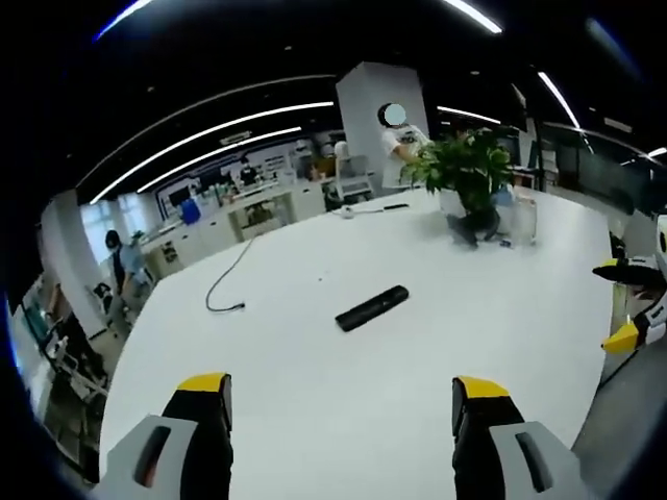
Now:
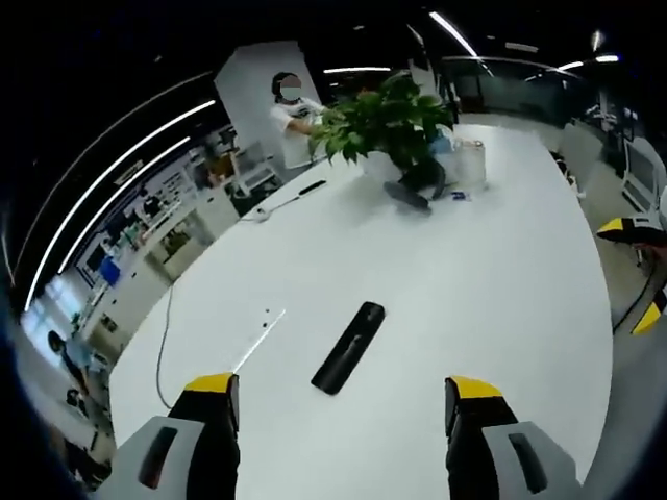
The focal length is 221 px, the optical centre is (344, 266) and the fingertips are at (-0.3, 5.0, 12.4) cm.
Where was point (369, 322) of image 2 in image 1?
[395, 297]
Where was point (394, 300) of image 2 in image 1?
[420, 293]
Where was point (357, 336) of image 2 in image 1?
[384, 303]
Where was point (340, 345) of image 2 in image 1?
[367, 303]
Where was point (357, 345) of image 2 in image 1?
[381, 307]
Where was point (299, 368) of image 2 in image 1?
[329, 307]
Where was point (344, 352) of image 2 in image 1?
[369, 309]
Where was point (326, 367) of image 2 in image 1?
[351, 313]
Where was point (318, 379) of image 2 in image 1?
[341, 318]
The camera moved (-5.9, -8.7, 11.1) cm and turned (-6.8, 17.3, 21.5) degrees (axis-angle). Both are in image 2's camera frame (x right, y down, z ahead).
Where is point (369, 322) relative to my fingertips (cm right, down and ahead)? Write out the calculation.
Same point in image 1: (395, 297)
Lens distortion: small
Without the rotation = (395, 297) rotated by (6.8, -17.3, -21.5) degrees = (331, 263)
Parallax in y = 263 - 322 = -59 px
Pixels from centre = 263 - 266 = -3 px
Depth = (focal length * move down - pixels from centre * move ahead) / parallax = (221 * (-8.7) - (-3) * 11.1) / (-59) = (-1922.7 - (-33.3)) / (-59) = -1889.4 / (-59) = 32.0 cm
Right of the camera ~ 3.6 cm
Down from the camera ~ 8.3 cm
Offset = (right, down, depth) - fingertips = (3.6, 8.3, 32.0) - (-0.3, 5.0, 12.4) = (3.9, 3.3, 19.6) cm
Between the fingers? no
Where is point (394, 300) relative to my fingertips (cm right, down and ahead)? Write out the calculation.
Same point in image 1: (420, 293)
Lens distortion: small
Without the rotation = (420, 293) rotated by (6.8, -17.3, -21.5) degrees = (351, 250)
Parallax in y = 250 - 300 = -50 px
Pixels from centre = 250 - 266 = -16 px
Depth = (focal length * move down - pixels from centre * move ahead) / parallax = (221 * (-8.7) - (-16) * 11.1) / (-50) = (-1922.7 - (-177.6)) / (-50) = -1745.1 / (-50) = 34.9 cm
Right of the camera = (x - centre x) * depth / focal length = (394 - 344) * 34.9 / 221 = 7.9 cm
Down from the camera = (y - centre y) * depth / focal length = (300 - 266) * 34.9 / 221 = 5.4 cm
Offset = (right, down, depth) - fingertips = (7.9, 5.4, 34.9) - (-0.3, 5.0, 12.4) = (8.2, 0.4, 22.5) cm
Between the fingers? no
